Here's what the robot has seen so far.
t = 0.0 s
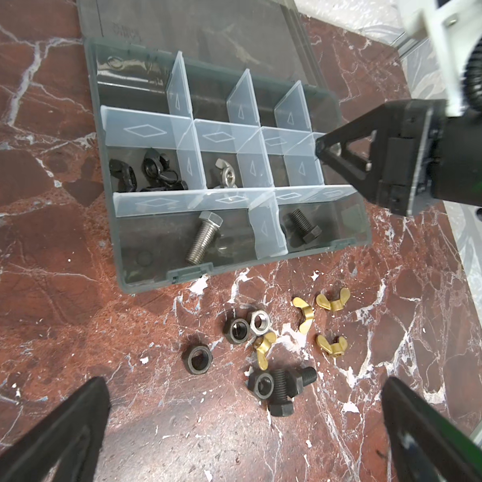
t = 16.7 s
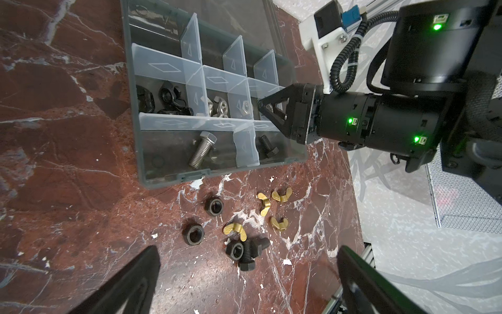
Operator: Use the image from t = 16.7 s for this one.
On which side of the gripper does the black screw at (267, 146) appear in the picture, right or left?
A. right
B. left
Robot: A. right
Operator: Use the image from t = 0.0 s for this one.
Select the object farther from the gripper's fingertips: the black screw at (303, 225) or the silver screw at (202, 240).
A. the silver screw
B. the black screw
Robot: B. the black screw
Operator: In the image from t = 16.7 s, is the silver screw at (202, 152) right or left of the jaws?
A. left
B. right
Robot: A. left
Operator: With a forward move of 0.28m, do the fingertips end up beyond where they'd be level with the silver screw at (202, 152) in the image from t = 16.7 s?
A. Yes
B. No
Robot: A. Yes
